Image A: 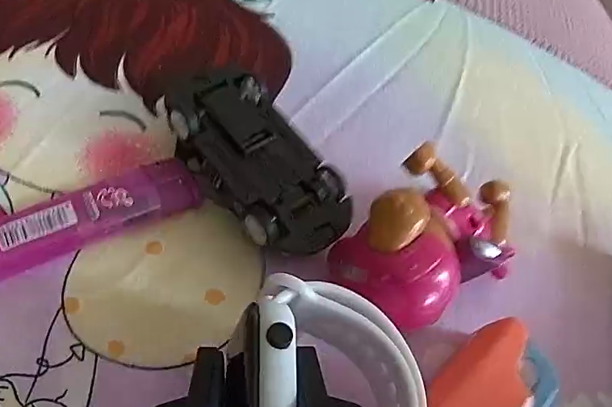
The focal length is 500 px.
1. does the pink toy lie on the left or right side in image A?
left
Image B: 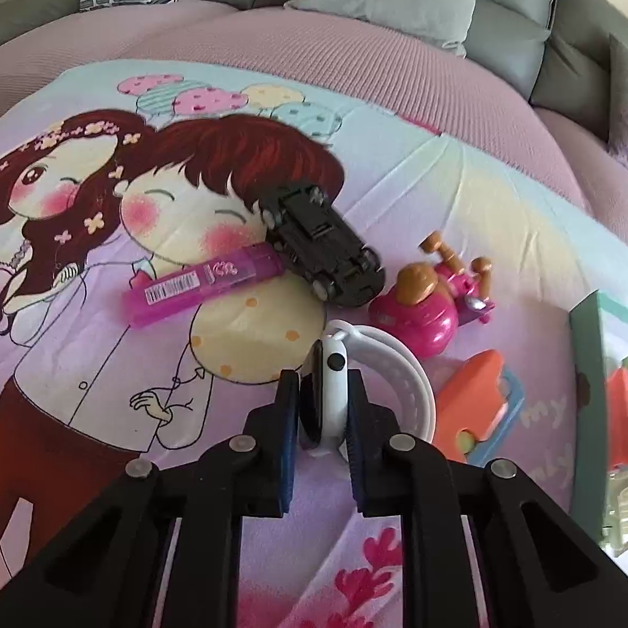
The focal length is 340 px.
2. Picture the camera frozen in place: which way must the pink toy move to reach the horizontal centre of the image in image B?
right
